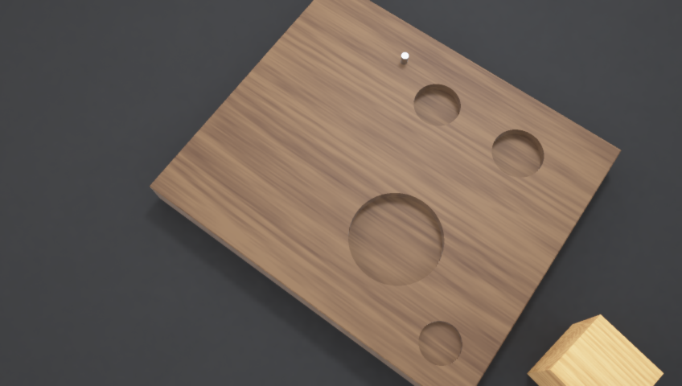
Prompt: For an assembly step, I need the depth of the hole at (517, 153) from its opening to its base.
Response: 6 mm.

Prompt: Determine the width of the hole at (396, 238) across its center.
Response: 49 mm.

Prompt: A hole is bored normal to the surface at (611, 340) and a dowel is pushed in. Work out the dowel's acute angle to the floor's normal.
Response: 0°.

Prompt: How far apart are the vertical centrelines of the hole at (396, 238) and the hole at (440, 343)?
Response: 56 mm.

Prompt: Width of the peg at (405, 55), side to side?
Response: 4 mm.

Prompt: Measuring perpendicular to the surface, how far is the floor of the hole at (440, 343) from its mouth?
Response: 3 mm.

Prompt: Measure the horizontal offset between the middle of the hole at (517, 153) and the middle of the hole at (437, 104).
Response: 51 mm.

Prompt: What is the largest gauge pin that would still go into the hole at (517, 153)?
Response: 28 mm.

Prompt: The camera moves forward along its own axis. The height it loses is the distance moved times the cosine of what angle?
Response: 20°.

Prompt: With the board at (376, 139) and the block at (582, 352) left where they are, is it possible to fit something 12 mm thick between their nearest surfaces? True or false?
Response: True.

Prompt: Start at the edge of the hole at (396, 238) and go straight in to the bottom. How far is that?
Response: 7 mm.

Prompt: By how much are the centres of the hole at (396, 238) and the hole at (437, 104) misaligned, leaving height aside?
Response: 80 mm.

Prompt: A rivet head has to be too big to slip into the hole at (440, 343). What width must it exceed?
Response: 21 mm.

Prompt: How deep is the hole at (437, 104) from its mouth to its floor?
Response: 7 mm.

